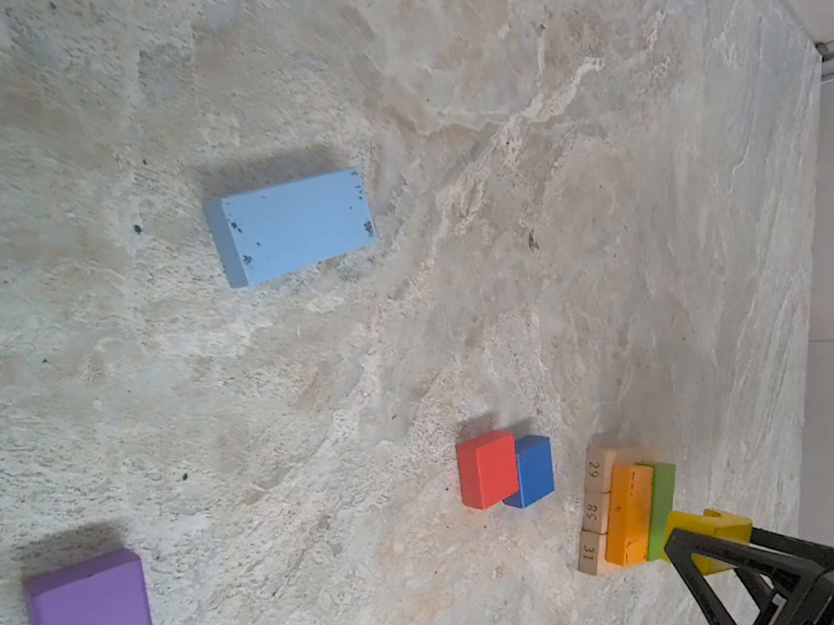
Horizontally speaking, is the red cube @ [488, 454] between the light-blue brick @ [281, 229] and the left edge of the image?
no
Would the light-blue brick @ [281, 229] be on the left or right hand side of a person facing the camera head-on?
right
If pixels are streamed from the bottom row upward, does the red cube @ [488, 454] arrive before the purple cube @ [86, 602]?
no
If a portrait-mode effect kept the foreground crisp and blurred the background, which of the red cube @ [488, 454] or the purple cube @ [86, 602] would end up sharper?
the purple cube
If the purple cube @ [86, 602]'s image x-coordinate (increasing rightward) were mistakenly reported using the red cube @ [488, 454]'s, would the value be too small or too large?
too large
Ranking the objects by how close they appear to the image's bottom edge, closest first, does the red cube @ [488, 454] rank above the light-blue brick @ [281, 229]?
yes
